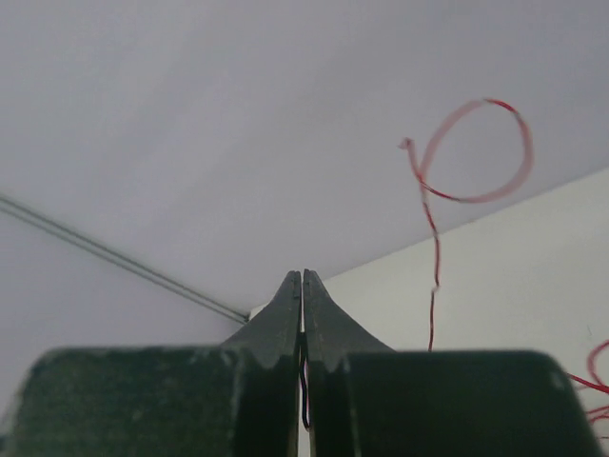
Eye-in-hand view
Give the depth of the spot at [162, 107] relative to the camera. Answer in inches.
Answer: 23.2 inches
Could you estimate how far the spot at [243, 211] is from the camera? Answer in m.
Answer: 0.773 meters
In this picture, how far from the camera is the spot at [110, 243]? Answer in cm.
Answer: 93.4 centimeters
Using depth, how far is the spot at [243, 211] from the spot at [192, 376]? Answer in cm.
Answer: 75.3 centimeters
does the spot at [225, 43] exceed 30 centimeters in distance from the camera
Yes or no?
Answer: yes
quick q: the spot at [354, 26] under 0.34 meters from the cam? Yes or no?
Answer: no
